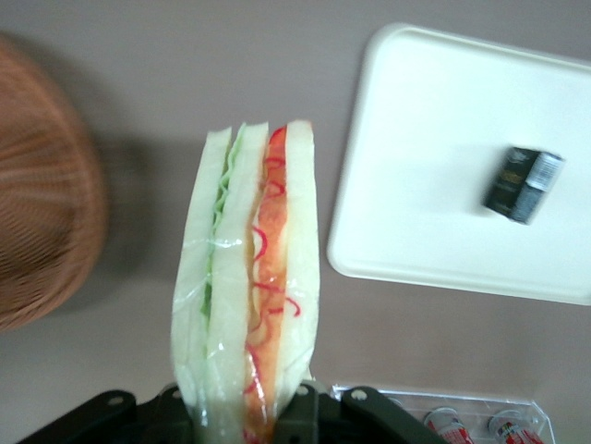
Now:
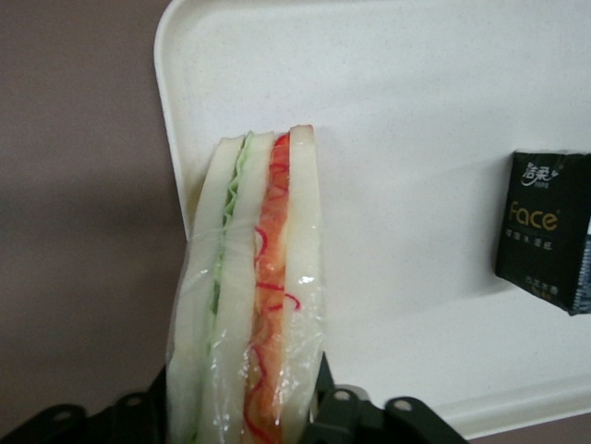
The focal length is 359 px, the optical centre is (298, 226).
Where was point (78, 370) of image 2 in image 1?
hidden
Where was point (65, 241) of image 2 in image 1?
hidden
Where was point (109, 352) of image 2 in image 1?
hidden
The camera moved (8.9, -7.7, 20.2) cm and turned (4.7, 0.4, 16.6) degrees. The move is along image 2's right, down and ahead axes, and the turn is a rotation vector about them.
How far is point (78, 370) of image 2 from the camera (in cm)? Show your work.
Same point in image 1: hidden, so can't triangulate
Depth by eye ≈ 19.7 cm
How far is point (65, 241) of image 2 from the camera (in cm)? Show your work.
Same point in image 1: hidden, so can't triangulate
Depth by eye ≈ 18.3 cm
